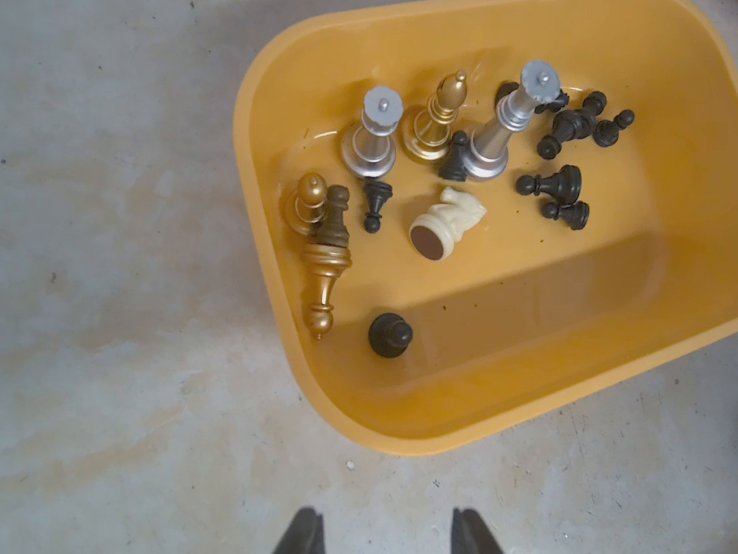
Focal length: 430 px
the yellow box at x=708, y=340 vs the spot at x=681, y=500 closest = yellow box at x=708, y=340
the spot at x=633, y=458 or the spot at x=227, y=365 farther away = spot at x=633, y=458
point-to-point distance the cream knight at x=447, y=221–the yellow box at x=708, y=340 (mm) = 123
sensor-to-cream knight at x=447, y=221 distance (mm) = 215
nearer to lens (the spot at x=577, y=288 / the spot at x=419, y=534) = spot at x=419, y=534
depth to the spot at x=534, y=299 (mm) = 236
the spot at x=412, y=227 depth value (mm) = 215
